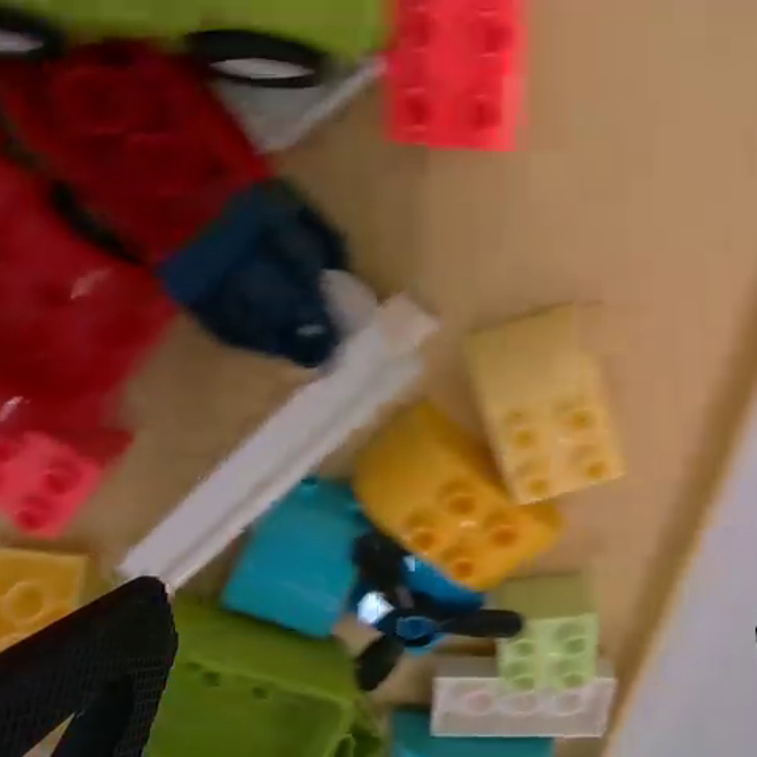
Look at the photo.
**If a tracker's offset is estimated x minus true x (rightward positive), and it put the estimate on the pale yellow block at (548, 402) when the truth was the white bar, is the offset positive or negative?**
Positive

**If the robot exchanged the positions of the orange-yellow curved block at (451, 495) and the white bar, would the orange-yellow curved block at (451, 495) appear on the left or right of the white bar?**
Left

